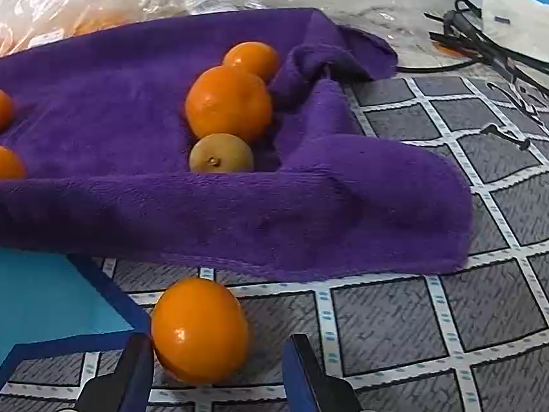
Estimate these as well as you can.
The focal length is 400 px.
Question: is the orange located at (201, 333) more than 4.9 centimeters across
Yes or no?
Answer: No.

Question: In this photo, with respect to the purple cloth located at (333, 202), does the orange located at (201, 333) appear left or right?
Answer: Left.

